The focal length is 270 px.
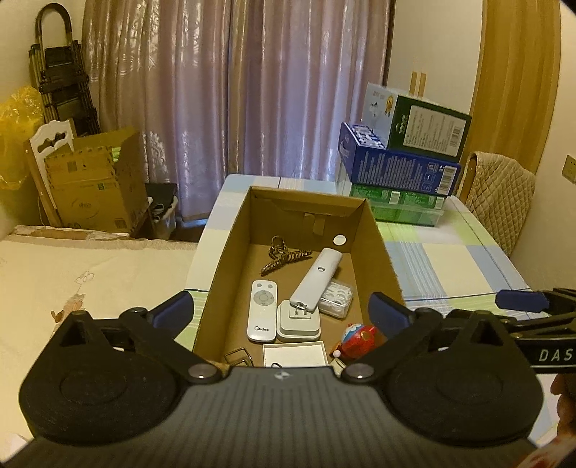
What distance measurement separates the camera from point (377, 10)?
107.4 centimetres

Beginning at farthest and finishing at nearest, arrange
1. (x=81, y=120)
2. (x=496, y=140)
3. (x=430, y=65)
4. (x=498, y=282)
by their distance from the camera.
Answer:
(x=81, y=120)
(x=430, y=65)
(x=496, y=140)
(x=498, y=282)

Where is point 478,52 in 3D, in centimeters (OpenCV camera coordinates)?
(63.0, -56.5, 54.3)

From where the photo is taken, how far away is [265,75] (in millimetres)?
1310

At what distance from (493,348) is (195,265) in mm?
482

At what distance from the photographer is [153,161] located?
160.5 centimetres

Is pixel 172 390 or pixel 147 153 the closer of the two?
pixel 172 390

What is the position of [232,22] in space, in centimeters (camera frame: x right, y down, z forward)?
(-26.7, -110.3, 111.4)

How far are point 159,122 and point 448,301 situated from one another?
1687 millimetres

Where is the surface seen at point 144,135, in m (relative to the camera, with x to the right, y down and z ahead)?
(-0.883, -0.595, 1.491)

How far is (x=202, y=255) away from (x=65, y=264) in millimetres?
740

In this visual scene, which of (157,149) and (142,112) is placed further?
(157,149)

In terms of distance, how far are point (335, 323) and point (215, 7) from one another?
159.5cm

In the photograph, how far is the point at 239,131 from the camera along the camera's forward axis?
4.781ft

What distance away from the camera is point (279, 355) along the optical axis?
34.7cm

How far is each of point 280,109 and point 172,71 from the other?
689mm

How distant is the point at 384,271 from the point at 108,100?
72.69 inches

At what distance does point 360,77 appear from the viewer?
1.352 metres

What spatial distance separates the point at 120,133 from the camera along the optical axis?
3.208ft

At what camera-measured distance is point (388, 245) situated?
0.577m

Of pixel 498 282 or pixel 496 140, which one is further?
pixel 496 140

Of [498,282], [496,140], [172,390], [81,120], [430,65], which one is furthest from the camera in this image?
[81,120]

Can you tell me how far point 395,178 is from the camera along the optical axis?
579mm
